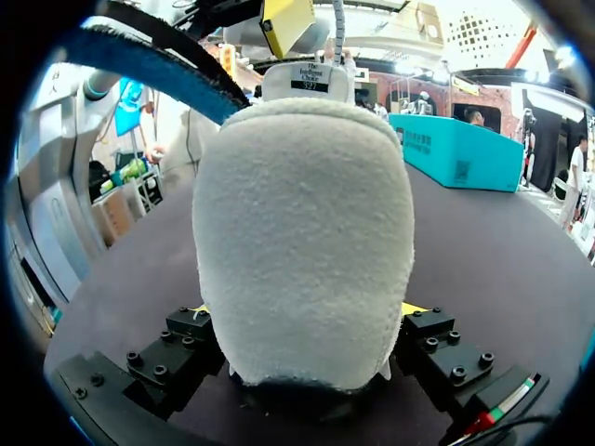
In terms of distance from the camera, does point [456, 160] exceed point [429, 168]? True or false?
false

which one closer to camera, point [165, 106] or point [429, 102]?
Point [165, 106], by the look of it.

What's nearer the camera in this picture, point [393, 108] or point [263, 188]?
It's point [263, 188].

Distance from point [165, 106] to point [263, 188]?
The distance is about 110.7 centimetres.

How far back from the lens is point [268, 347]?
The depth is 4.8 centimetres.

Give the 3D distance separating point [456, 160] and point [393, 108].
It comes to 592.8 centimetres.

